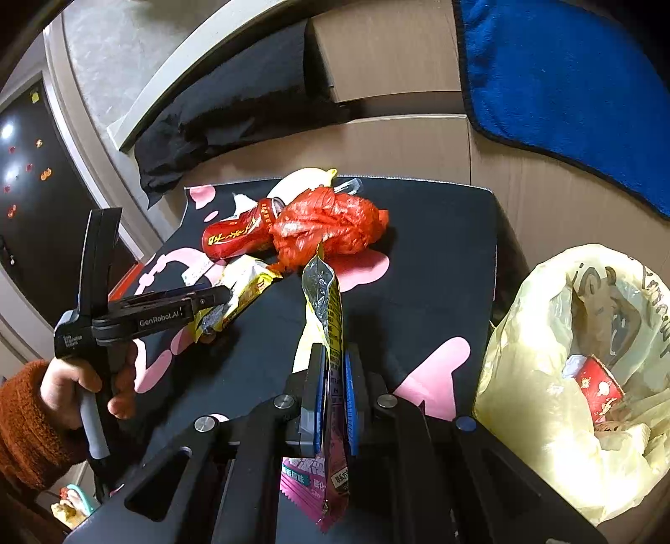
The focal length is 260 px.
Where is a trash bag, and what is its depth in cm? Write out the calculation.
Pixel: (345, 221)
Edge pixels: (273, 237), (377, 209)
Size in pixels = sqrt((377 - 273)^2 + (237 - 209)^2) = 108 px
Actual size ≈ 9.4 cm
Depth = focal length * actual size / size in pixels = 260 * 9.4 / 108 = 22.6 cm
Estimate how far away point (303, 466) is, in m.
0.090
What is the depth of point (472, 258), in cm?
20.2
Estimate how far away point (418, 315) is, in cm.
18.5
